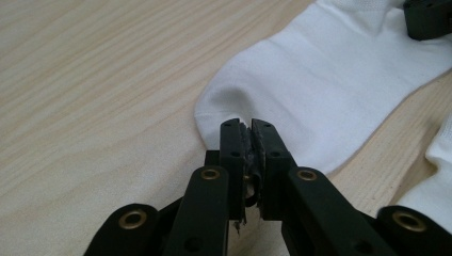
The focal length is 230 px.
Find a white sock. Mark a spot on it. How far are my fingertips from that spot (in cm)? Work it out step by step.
Where the fingertips would meet: pixel (245, 143), depth ≈ 11.4 cm
White sock: pixel (321, 80), depth ≈ 13.7 cm
Forward = object depth - fingertip depth = 13.7 - 11.4 = 2.3 cm
Right of the fingertips ≈ 4.7 cm
Down from the fingertips ≈ -3.6 cm
Total distance = √(forward² + right² + down²) = √(2.3² + 4.7² + (-3.6)²) = 6.4 cm
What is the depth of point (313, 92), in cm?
13.3
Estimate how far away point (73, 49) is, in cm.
14.2
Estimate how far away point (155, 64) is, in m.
0.139
